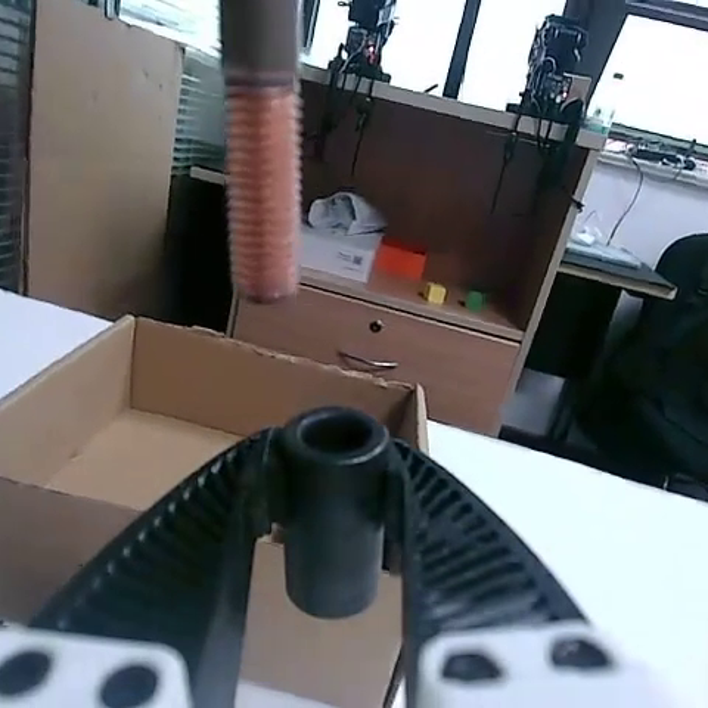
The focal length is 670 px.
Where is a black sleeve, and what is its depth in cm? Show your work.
Location: (331, 539)
Edge pixels: (312, 616), (338, 408)
Apparent size = sqrt((338 - 312)^2 + (616 - 408)^2) = 210 px
Actual size: about 4.0 cm
Distance = focal length * actual size / apparent size = 670 * 4.0 / 210 = 12.8 cm
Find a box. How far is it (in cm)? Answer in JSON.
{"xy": [182, 390], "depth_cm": 32.6}
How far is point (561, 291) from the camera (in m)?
1.483
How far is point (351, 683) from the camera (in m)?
0.193
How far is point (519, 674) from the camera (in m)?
0.072
